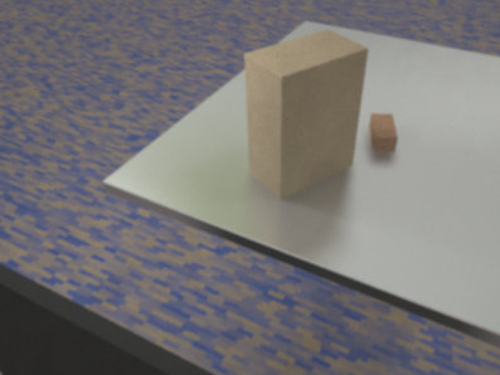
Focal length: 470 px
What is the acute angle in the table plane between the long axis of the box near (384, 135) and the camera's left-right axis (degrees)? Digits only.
84

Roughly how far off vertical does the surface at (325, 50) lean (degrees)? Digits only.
90

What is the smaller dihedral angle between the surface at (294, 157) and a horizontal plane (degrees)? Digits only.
90

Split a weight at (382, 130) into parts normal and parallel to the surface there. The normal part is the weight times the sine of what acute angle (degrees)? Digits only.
89

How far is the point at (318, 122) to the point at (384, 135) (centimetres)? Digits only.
21.6

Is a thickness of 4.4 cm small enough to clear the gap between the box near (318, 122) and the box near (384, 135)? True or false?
True

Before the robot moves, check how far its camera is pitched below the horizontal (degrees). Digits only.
40

